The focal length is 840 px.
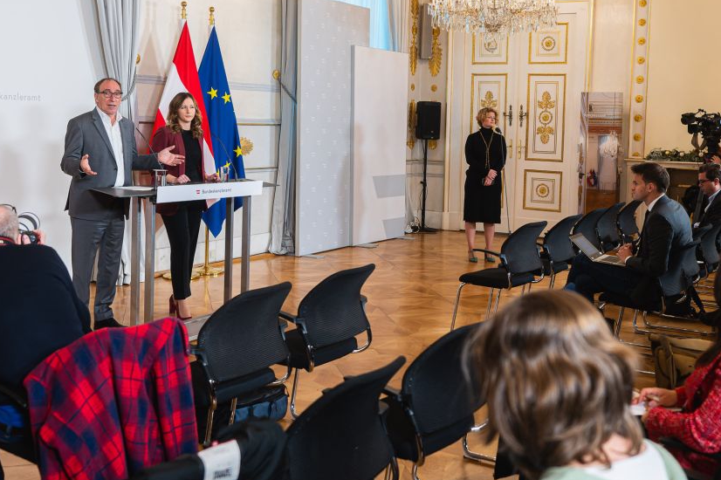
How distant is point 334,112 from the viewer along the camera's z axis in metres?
8.82

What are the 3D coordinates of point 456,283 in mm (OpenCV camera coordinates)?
(837, 361, 7184)

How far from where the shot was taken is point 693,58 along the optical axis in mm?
8881

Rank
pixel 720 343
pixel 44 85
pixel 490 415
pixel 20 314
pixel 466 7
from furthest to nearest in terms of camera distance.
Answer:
pixel 466 7 > pixel 44 85 > pixel 20 314 > pixel 720 343 > pixel 490 415

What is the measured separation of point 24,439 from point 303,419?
1253 mm

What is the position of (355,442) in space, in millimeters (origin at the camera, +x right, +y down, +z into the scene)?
(-4, 512, 2204)

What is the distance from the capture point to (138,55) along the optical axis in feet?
23.1

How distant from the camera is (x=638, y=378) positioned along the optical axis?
4.74 m

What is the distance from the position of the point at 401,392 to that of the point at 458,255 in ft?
19.8

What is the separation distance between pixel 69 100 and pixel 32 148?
0.49m

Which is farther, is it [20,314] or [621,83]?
[621,83]

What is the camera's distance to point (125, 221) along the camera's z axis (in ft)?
19.8

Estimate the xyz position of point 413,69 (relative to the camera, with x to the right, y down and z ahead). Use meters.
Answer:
(0.69, -2.19, 10.54)

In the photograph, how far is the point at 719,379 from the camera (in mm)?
2077

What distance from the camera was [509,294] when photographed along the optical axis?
686 centimetres

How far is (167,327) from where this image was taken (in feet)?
7.23

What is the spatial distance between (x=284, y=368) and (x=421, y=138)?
6.10 metres

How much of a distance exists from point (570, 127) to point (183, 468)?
8853 millimetres

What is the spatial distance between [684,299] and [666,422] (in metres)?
3.80

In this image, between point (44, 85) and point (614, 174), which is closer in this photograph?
point (44, 85)

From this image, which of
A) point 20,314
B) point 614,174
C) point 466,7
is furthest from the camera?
point 614,174

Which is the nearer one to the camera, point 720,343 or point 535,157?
point 720,343

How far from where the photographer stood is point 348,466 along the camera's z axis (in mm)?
2177
